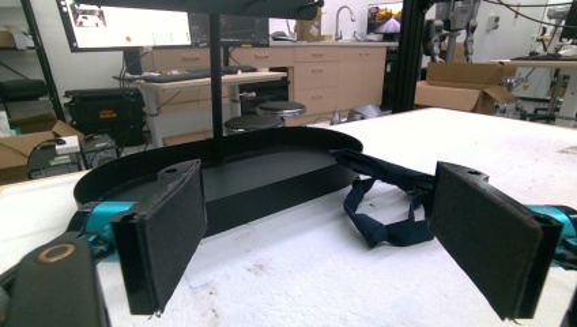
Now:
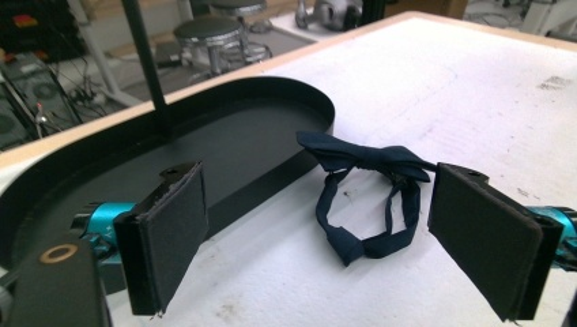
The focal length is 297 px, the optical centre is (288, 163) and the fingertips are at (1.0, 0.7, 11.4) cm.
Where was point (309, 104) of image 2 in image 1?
[340, 147]
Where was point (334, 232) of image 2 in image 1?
[359, 218]
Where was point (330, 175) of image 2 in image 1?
[357, 179]
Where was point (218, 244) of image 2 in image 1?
[254, 227]
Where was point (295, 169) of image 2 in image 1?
[327, 186]
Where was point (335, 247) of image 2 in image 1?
[360, 228]
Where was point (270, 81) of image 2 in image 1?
[308, 131]
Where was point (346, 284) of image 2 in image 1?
[370, 260]
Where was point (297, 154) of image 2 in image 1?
[326, 167]
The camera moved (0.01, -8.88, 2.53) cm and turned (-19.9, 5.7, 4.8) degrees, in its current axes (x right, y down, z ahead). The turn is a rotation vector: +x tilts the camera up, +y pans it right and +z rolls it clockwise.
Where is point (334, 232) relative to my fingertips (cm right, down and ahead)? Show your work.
Same point in image 1: (359, 218)
Lens distortion: small
With the camera's turn undone = (359, 218) rotated by (19.9, -5.7, -4.8) degrees = (328, 109)
Parallax in y = 109 - 232 = -123 px
Pixels from centre = 109 - 163 = -54 px
Depth = (focal length * move down - pixels from centre * move ahead) / parallax = (297 * (-8.88) - (-54) * 2.53) / (-123) = (-2637.36 - (-136.62)) / (-123) = -2500.74 / (-123) = 20.3 cm
Right of the camera = (x - centre x) * depth / focal length = (334 - 288) * 20.3 / 297 = 3.1 cm
Down from the camera = (y - centre y) * depth / focal length = (232 - 163) * 20.3 / 297 = 4.7 cm
Offset = (right, down, depth) - fingertips = (3.1, 4.7, 20.3) - (1.0, 0.7, 11.4) = (2.1, 4.0, 8.9) cm
Between the fingers? no
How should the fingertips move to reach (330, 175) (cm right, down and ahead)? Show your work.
Same point in image 1: (357, 179)
Lens distortion: small
With the camera's turn undone = (357, 179) rotated by (19.9, -5.7, -4.8) degrees = (325, 69)
Parallax in y = 69 - 175 = -106 px
Pixels from centre = 69 - 163 = -94 px
Depth = (focal length * move down - pixels from centre * move ahead) / parallax = (297 * (-8.88) - (-94) * 2.53) / (-106) = (-2637.36 - (-237.82)) / (-106) = -2399.54 / (-106) = 22.6 cm
Right of the camera = (x - centre x) * depth / focal length = (330 - 288) * 22.6 / 297 = 3.2 cm
Down from the camera = (y - centre y) * depth / focal length = (175 - 163) * 22.6 / 297 = 0.9 cm
Offset = (right, down, depth) - fingertips = (3.2, 0.9, 22.6) - (1.0, 0.7, 11.4) = (2.2, 0.2, 11.2) cm
Between the fingers? no
